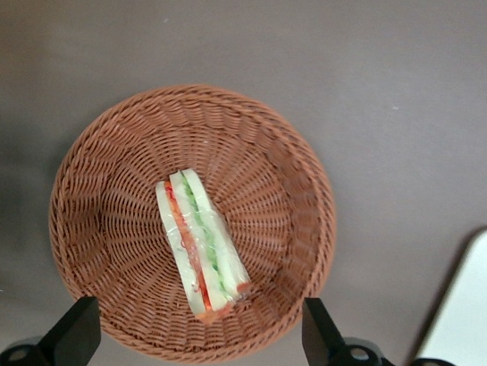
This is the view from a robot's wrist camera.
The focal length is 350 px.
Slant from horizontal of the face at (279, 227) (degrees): 12
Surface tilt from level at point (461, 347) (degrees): 0
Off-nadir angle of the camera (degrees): 8
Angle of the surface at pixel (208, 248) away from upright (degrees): 42
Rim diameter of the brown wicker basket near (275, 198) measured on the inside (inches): 10.7
